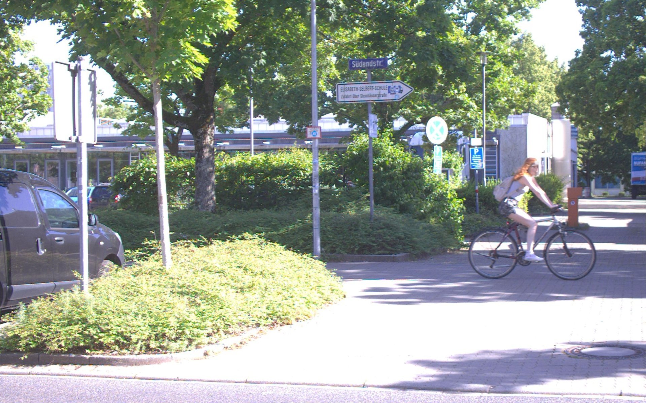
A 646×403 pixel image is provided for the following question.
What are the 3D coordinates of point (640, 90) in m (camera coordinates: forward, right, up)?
(52.53, 14.55, 4.85)

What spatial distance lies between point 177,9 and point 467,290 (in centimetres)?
553

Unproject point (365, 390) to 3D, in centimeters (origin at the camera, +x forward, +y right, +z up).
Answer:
(933, 36, -156)

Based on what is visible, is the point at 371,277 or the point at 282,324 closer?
the point at 282,324

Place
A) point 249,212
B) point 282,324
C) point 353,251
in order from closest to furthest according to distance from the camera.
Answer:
point 282,324, point 353,251, point 249,212

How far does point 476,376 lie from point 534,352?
4.13 ft

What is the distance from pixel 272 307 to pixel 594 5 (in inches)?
1728

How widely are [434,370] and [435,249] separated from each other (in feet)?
36.5

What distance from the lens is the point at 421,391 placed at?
9.20m

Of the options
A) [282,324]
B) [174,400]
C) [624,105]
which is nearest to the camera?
[174,400]

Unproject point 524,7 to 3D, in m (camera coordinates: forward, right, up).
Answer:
(36.62, 6.47, 5.99)

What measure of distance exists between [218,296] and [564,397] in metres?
4.01

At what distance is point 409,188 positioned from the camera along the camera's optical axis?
22.4 meters

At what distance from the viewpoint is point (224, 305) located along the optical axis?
11413 mm

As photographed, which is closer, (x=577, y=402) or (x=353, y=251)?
(x=577, y=402)

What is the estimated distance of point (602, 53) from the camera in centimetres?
5164

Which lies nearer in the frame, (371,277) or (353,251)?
(371,277)

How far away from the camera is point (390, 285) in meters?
15.7

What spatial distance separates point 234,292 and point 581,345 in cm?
341

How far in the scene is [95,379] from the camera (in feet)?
32.7

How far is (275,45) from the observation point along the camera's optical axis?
21.7m

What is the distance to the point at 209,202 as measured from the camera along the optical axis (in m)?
22.1

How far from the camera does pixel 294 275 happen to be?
13.5 metres
